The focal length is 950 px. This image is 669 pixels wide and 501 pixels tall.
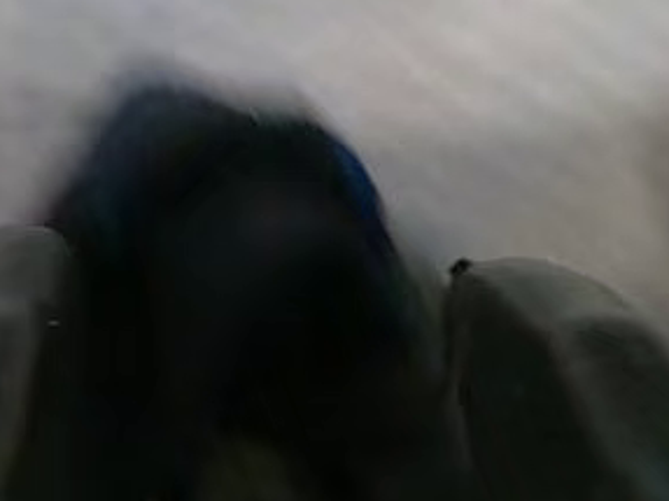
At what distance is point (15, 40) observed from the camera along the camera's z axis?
0.174 m

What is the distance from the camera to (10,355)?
6.8 cm

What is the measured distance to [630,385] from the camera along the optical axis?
0.074 meters

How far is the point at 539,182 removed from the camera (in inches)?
8.75

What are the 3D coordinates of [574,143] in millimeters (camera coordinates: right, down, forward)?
(52, -24, 218)

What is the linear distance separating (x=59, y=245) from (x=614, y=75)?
0.502ft

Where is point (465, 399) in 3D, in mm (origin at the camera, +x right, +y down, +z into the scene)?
(13, 15, 101)

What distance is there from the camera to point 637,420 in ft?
0.233

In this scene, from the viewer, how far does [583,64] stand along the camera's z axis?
207 millimetres

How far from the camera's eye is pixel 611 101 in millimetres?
214

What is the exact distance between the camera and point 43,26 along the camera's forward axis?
0.569ft

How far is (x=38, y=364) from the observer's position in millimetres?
69

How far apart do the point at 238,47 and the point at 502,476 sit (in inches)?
4.57

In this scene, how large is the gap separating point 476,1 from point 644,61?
0.042 metres

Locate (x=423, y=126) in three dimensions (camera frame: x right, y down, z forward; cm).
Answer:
(1.9, -2.7, 20.6)

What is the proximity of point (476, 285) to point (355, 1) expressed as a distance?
104 mm
